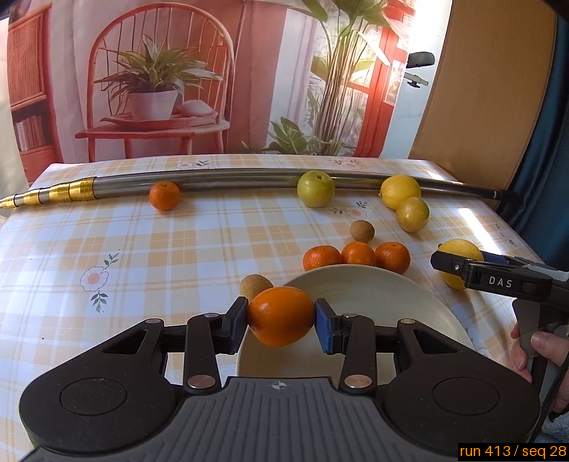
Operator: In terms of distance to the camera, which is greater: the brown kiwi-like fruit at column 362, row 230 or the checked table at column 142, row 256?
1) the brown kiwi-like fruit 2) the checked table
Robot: 1
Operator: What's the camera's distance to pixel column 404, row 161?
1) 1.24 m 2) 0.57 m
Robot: 2
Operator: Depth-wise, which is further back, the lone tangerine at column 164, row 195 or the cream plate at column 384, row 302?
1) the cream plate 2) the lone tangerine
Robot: 2
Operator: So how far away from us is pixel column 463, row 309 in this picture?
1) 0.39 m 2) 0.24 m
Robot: 2
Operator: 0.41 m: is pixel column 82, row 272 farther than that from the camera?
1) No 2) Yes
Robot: 1
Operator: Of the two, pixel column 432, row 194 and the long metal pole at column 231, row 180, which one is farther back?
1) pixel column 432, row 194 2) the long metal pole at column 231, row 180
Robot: 1
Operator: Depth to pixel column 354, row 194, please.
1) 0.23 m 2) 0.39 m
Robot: 2
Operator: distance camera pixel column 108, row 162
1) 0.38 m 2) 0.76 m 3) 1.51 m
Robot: 1
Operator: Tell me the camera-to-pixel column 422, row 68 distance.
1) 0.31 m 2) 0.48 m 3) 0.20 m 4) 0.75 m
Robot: 4
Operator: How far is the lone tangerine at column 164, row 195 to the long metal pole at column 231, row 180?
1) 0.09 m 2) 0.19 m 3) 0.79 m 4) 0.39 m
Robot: 1
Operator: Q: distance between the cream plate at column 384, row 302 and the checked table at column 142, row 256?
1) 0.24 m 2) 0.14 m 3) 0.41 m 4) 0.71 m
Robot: 1
